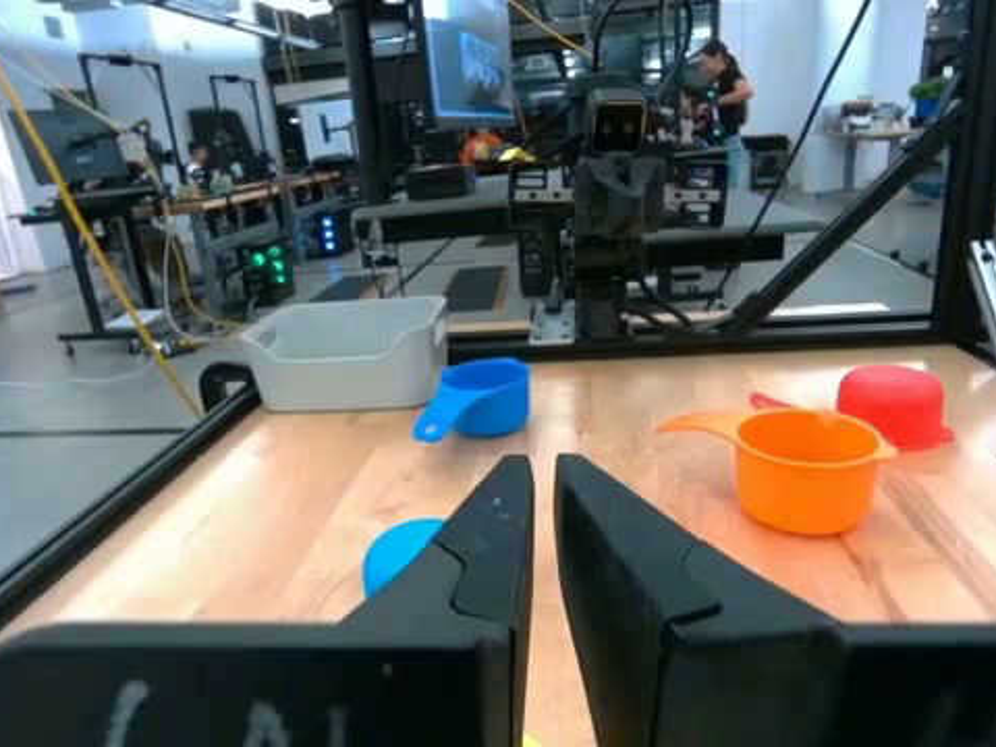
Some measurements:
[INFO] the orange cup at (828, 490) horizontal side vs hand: Right
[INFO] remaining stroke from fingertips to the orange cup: 0.244 meters
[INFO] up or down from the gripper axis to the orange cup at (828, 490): Down
